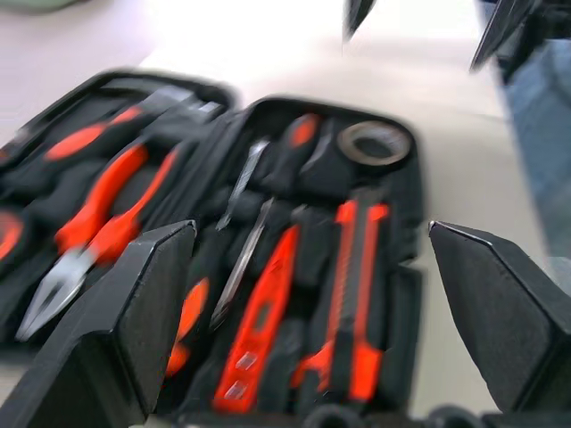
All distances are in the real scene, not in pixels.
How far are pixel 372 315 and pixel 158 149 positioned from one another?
189 millimetres

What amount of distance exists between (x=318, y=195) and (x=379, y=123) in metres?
0.089

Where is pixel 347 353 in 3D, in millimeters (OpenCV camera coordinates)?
(30, 65, 166)

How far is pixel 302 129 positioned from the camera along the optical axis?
267 millimetres

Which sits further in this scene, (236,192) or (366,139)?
(366,139)

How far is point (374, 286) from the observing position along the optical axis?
0.190 metres

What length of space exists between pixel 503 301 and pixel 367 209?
0.516 ft

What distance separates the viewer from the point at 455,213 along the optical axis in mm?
253

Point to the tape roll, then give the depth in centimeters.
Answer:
(372, 144), 27.1 centimeters

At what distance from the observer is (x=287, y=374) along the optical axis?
6.32 inches

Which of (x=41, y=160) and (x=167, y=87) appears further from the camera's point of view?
(x=167, y=87)

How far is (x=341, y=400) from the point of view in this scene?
154 millimetres

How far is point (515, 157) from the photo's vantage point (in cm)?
29.4

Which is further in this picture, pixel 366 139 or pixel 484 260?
pixel 366 139

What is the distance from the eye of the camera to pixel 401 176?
0.244m

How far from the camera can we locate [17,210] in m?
0.220

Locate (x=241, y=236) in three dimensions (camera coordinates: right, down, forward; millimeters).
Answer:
(-26, 13, 212)

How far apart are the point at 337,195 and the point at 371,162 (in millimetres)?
39
